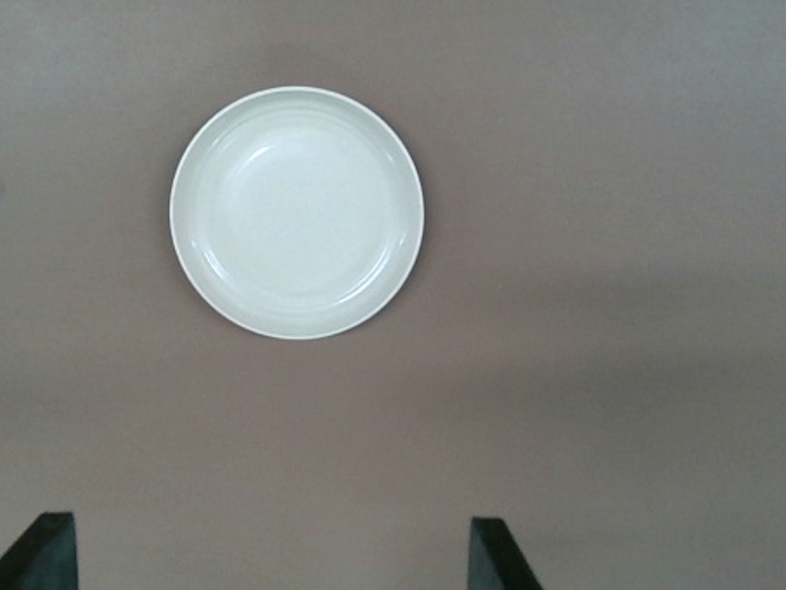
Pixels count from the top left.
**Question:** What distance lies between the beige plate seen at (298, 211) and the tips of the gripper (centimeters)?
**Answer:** 39.8 centimeters

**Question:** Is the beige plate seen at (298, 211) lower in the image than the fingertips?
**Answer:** no

